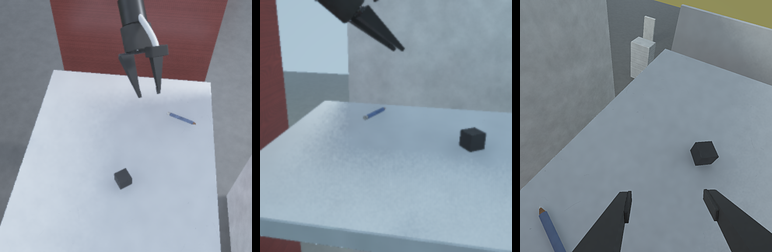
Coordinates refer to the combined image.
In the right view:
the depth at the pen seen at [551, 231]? 20.6 centimetres
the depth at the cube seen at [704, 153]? 27.2 centimetres
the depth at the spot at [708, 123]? 36.3 centimetres
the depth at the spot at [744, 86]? 47.4 centimetres
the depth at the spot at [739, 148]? 32.6 centimetres
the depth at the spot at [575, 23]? 50.2 centimetres
